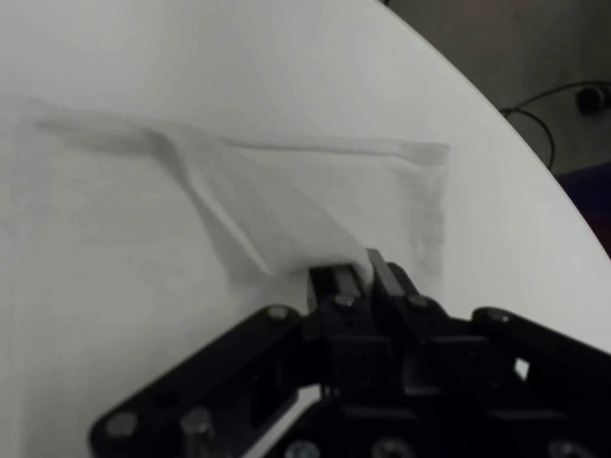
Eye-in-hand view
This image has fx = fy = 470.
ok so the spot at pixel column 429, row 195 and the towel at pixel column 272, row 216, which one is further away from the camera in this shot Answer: spot at pixel column 429, row 195
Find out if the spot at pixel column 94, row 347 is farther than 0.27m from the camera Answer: No.
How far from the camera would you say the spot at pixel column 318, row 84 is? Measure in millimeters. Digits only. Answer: 213
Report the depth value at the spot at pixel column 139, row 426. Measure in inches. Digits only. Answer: 3.2
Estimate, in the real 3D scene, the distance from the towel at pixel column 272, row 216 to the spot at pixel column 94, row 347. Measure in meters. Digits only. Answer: 0.088
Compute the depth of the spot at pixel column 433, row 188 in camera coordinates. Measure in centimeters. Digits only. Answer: 22.5
